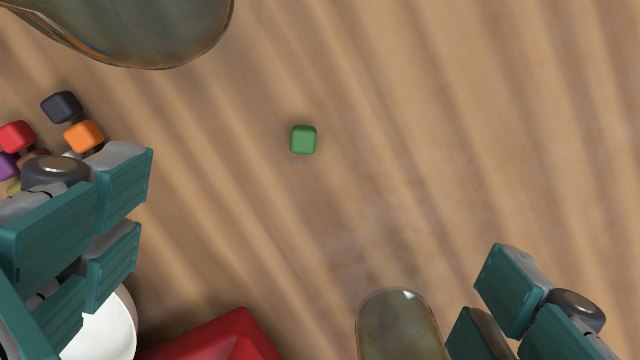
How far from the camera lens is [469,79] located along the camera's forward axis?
13.35 inches

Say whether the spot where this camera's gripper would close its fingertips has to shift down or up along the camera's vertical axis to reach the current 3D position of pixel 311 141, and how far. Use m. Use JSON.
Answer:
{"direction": "up", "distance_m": 0.059}

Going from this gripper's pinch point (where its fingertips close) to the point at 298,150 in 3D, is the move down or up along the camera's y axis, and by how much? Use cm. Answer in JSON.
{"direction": "up", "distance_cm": 5.1}

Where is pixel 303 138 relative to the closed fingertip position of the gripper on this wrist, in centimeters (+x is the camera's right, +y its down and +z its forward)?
(-1.1, -6.1, 18.8)

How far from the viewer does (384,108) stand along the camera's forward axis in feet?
1.14

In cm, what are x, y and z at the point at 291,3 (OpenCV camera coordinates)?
(-2.2, -13.9, 32.1)

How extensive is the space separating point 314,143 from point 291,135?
2.0 cm

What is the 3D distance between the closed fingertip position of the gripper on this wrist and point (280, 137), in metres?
0.22

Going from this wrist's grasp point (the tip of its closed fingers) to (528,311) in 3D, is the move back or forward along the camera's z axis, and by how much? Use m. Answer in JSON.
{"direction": "back", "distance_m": 0.026}

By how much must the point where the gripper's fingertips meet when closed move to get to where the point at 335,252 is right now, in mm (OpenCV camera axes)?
(18, 43, 248)

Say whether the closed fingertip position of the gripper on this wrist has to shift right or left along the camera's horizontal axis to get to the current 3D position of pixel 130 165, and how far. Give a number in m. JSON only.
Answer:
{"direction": "left", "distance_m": 0.052}

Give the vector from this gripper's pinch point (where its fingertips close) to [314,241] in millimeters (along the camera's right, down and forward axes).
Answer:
(-2, 32, 245)

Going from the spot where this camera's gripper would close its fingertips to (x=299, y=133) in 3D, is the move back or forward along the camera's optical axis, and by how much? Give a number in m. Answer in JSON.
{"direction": "forward", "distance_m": 0.187}

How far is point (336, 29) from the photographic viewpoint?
12.87 inches

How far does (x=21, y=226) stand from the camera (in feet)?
0.26

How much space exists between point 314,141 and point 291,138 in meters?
0.02

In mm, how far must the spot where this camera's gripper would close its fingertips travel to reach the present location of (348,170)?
225

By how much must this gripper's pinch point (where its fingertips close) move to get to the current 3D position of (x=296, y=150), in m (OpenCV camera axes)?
(-0.016, -0.051, 0.192)

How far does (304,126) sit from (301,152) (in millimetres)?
23

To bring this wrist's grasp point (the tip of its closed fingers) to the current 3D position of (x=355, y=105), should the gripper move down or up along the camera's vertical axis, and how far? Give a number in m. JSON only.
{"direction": "up", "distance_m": 0.090}
